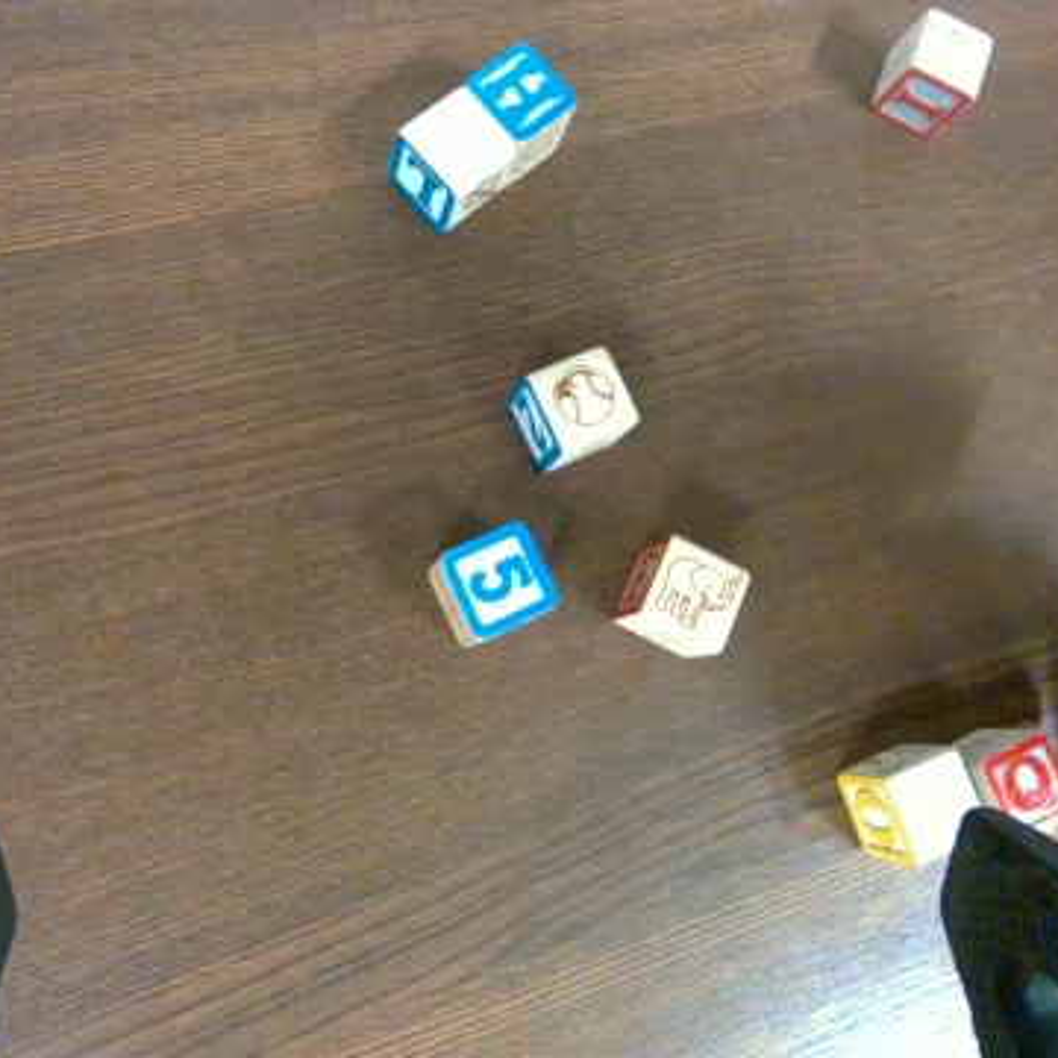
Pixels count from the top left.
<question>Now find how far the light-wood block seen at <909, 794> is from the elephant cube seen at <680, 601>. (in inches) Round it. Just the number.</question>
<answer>4</answer>
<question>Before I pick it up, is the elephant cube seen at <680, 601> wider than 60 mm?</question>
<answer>no</answer>
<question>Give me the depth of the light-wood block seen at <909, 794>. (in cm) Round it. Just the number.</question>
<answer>31</answer>
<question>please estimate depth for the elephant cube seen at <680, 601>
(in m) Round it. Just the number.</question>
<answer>0.31</answer>
